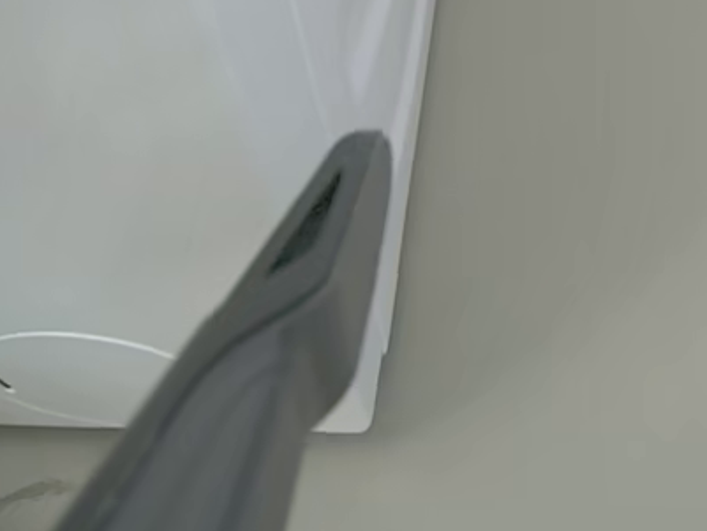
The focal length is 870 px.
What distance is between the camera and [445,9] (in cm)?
69.1

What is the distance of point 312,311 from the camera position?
91mm

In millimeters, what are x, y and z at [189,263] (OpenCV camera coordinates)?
(-60, -2, 350)

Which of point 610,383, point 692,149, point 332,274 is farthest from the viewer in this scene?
point 692,149

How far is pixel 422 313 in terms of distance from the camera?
545 mm

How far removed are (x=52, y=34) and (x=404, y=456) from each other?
318 mm

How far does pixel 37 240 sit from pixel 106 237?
2.6 centimetres

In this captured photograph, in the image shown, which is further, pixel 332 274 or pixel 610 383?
pixel 610 383

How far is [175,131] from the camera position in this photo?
28.1cm

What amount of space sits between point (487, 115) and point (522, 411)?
0.739 feet

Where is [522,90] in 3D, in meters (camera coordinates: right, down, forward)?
(0.122, -0.128, 0.628)

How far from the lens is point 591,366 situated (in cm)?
50.3

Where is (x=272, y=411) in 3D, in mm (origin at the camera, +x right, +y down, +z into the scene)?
(-7, 13, 84)

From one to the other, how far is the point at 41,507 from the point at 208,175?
0.926ft

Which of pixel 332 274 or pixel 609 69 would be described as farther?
pixel 609 69

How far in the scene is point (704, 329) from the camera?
0.499 meters

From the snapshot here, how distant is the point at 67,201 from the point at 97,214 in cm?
1.1

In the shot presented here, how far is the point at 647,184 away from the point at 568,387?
15.5 centimetres

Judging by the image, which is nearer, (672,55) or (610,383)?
(610,383)

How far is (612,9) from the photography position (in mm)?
658

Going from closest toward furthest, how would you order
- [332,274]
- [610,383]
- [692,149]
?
1. [332,274]
2. [610,383]
3. [692,149]

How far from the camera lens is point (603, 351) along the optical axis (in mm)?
505

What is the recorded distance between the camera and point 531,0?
0.679 meters
